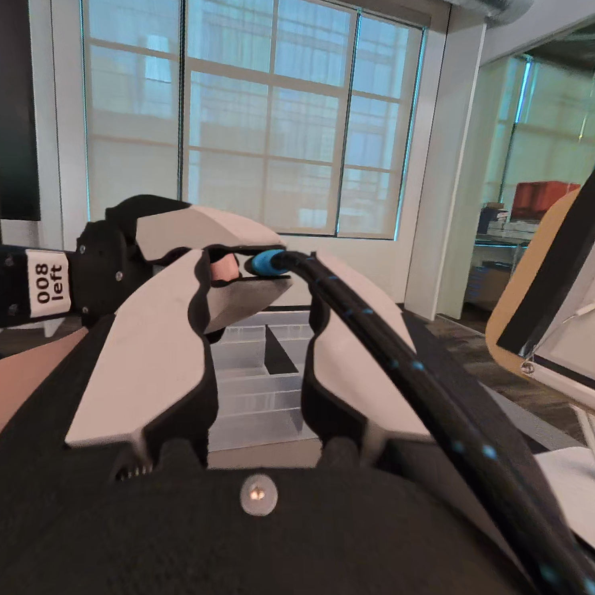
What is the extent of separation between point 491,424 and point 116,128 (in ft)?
10.002

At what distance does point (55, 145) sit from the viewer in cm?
214.5

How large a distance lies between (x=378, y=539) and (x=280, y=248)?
0.379ft

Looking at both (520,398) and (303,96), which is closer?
(520,398)

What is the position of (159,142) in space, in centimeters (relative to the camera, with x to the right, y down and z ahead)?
(-115.7, -129.7, 248.6)

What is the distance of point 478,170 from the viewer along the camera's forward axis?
10.624ft

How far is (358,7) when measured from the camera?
2.758 meters

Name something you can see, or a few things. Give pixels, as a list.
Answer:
- black braided cable [420, 377]

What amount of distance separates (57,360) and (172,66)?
115.69 inches

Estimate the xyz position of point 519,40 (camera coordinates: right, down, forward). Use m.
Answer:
(1.769, -2.070, 2.628)

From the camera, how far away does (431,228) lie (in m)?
3.382

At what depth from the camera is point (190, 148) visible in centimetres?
258.7

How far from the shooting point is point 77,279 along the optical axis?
19.7 centimetres

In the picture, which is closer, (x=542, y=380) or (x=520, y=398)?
(x=542, y=380)

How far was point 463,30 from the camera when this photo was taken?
292.1 centimetres

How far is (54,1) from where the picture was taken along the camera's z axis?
1.914 m

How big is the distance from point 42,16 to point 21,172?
5.885ft

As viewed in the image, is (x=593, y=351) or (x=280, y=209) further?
(x=280, y=209)
